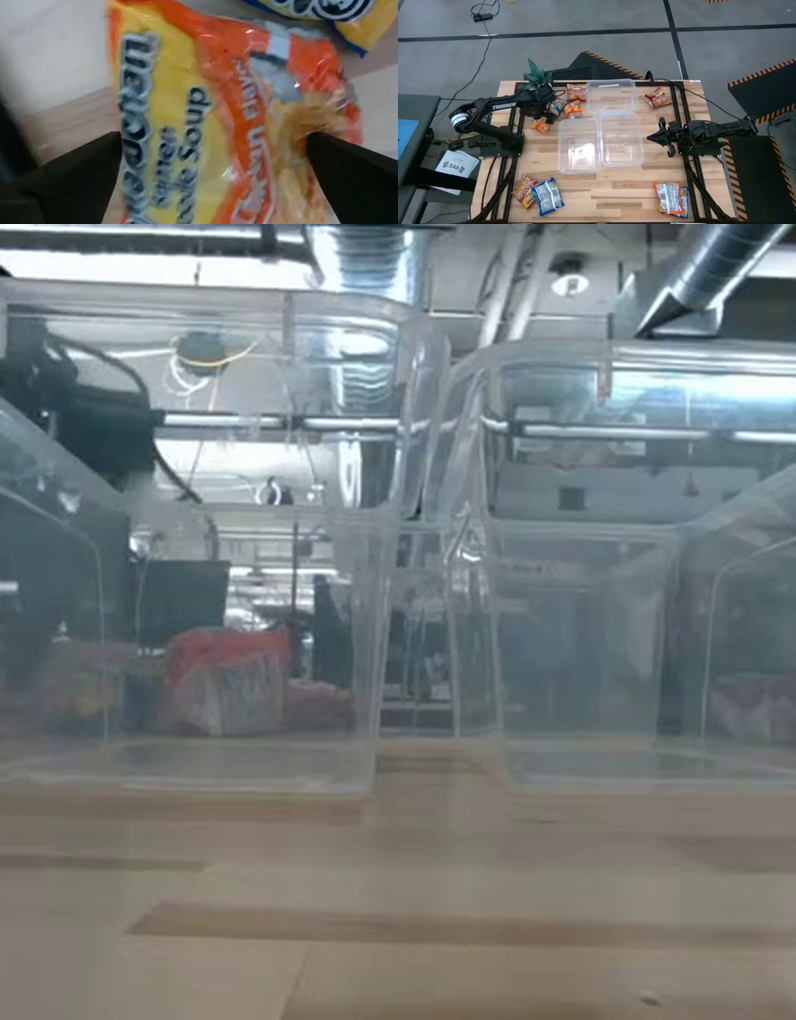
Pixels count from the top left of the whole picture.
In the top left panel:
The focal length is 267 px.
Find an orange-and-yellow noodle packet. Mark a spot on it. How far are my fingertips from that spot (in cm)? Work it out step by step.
Where the fingertips would meet: at (215, 145), depth ≈ 11.0 cm
Orange-and-yellow noodle packet: at (222, 121), depth ≈ 9.7 cm
Forward = object depth − fingertip depth = 9.7 − 11.0 = -1.3 cm
Right of the fingertips ≈ 0.1 cm
Down from the fingertips ≈ -1.1 cm
Total distance = √(forward² + right² + down²) = √((-1.3)² + 0.1² + (-1.1)²) = 1.7 cm
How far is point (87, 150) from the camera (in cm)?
8.5
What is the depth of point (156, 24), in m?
0.09
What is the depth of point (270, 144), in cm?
9.9
